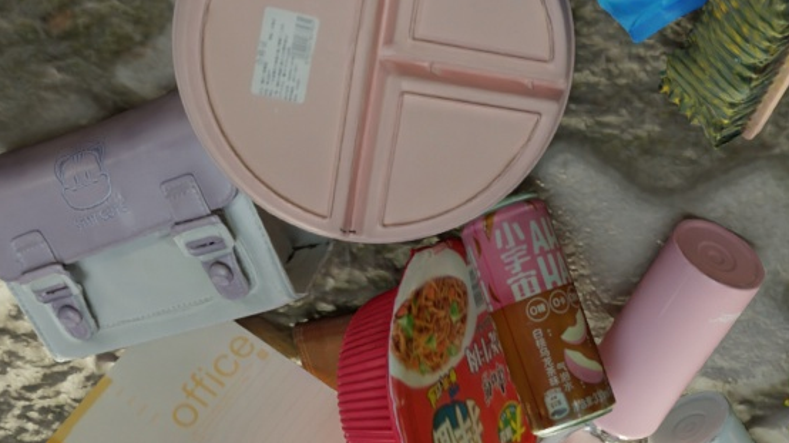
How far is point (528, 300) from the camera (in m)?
0.793
